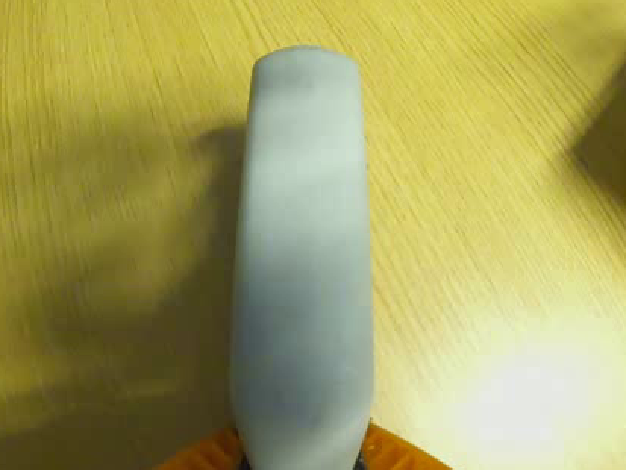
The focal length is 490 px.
Range to pixel (388, 156)?
a) 8.3 inches b) 16.8 inches

a

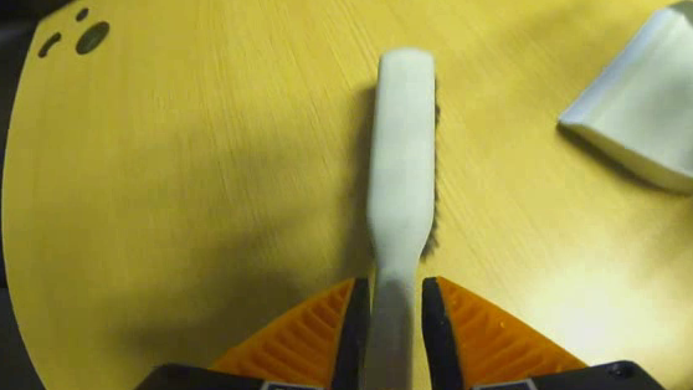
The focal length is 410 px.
Range to the broom located at (400, 174)?
a) 2.8 inches b) 6.0 inches

b

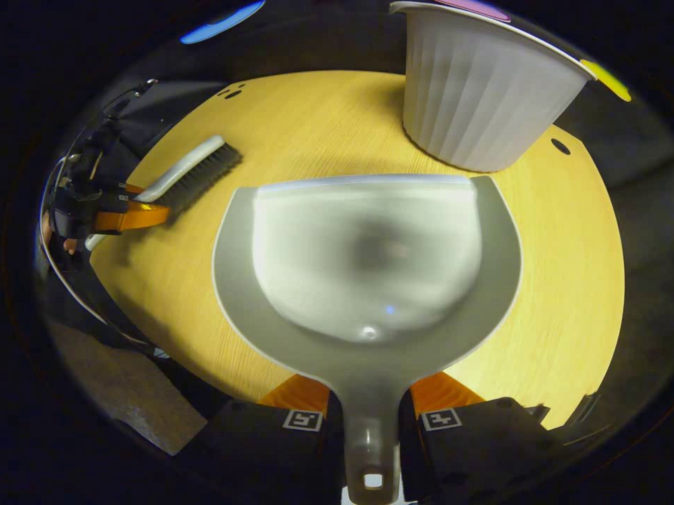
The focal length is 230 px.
Range to the dustpan located at (367, 259)?
a) 22.2 inches b) 12.0 inches c) 40.9 inches d) 6.5 inches

d

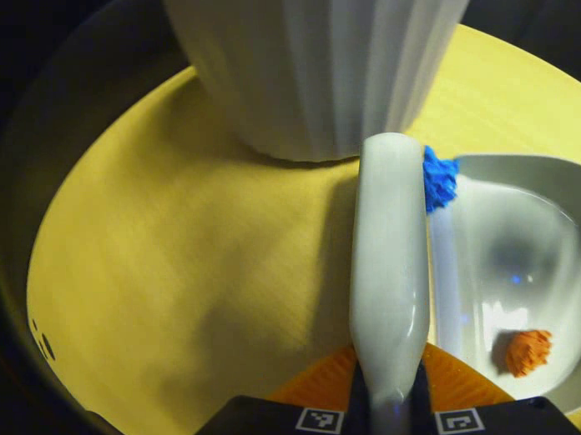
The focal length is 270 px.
Range to pixel (352, 177)?
a) 12.1 inches b) 18.9 inches c) 7.8 inches d) 5.0 inches

c

